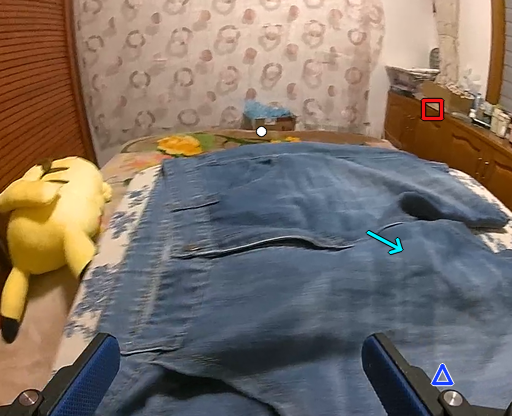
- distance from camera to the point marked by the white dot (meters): 1.55
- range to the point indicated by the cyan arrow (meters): 0.22
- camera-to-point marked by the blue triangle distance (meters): 0.15
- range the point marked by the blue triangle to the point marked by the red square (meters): 2.02
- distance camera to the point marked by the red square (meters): 1.65
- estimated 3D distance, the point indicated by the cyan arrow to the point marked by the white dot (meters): 1.40
